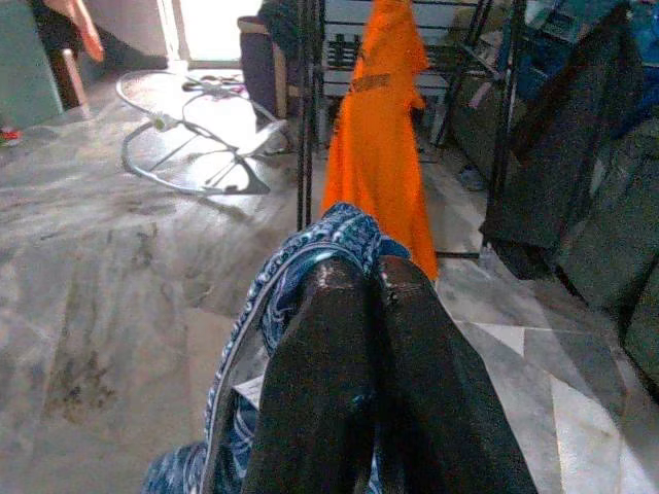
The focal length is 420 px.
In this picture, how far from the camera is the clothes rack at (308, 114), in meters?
Depth: 1.125 meters.
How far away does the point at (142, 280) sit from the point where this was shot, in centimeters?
The depth is 116.4 centimeters.
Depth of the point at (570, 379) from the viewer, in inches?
About 38.9 inches.
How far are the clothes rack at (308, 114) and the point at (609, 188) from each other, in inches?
It's about 31.0 inches.
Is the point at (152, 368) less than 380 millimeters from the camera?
No
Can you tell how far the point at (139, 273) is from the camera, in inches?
That's 46.7 inches.
